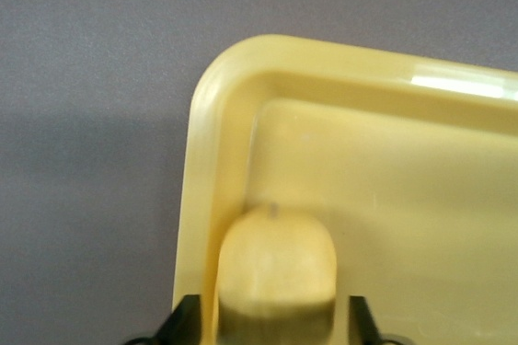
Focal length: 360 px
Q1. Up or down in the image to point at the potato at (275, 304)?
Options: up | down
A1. up

